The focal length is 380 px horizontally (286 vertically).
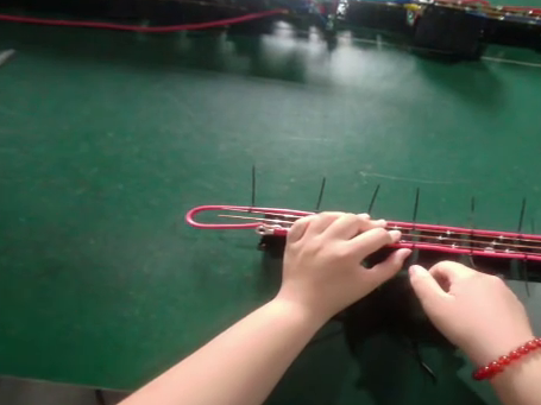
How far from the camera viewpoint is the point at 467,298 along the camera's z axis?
9.79 inches

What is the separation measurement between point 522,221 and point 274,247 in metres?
0.27

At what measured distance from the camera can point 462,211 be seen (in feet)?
1.26

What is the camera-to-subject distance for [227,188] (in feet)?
1.52

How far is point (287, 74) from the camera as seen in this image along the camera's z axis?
22.22 inches

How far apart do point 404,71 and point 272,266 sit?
390mm

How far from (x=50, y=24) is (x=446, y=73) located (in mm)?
532

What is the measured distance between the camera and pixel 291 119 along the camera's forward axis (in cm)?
51.2

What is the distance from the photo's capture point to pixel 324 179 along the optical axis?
43.9cm

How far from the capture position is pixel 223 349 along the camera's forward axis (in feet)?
0.96

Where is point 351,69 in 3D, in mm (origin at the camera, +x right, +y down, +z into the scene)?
(113, -234, 545)

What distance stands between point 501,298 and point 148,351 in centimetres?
32.7

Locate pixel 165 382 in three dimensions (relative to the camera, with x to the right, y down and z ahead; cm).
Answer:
(-7.6, 17.6, 28.6)

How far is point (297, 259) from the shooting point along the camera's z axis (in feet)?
1.10

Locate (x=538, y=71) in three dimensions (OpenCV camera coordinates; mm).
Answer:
(363, -244, 489)

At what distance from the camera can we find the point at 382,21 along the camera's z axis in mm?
580

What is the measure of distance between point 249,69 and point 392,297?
446mm
